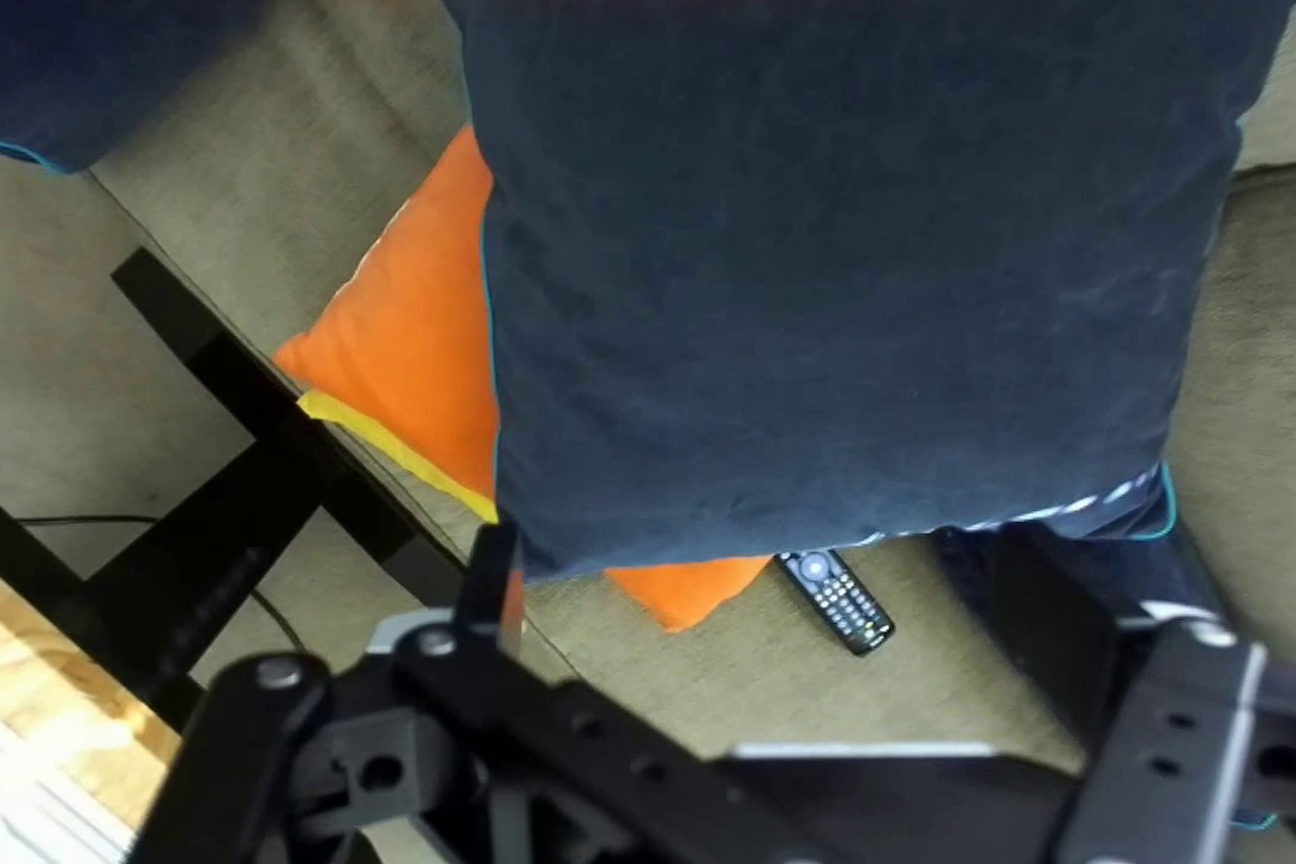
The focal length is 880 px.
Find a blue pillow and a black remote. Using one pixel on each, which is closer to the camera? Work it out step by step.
Blue pillow: pixel (856, 208), depth ≈ 37.9 cm
Black remote: pixel (817, 571), depth ≈ 80.7 cm
Compare the depths: 37.9 < 80.7
Closer to the camera: blue pillow
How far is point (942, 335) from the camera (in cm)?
41.0
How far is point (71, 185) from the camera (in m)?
1.147
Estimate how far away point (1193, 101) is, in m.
0.376
